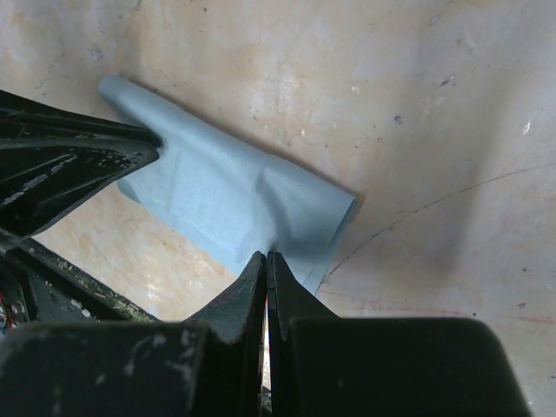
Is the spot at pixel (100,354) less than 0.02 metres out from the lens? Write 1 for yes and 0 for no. 0
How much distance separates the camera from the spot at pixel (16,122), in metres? 0.136 metres
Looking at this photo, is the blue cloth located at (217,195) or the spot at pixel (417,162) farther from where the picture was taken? the blue cloth located at (217,195)
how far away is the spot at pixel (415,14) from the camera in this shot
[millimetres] 100 millimetres
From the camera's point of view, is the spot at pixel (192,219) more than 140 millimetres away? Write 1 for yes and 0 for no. 1
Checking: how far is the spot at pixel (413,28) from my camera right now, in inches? 4.0 inches
